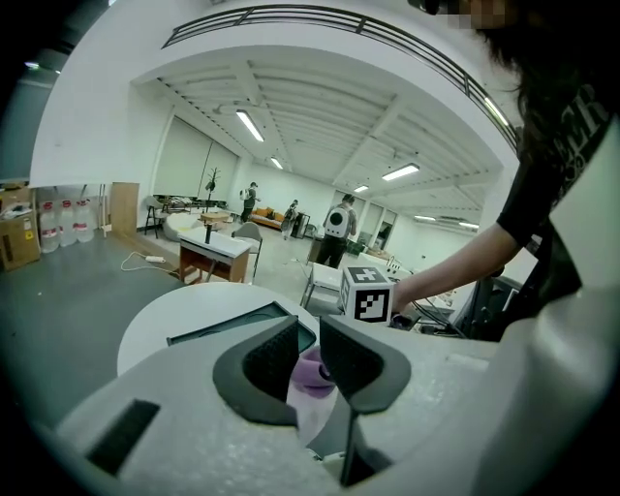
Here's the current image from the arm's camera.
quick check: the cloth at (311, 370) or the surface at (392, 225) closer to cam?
cloth at (311, 370)

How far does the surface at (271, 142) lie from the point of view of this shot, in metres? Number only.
3.58

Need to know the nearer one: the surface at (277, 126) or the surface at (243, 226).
surface at (243, 226)

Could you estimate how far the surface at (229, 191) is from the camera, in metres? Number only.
4.81

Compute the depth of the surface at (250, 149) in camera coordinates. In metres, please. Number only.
4.49

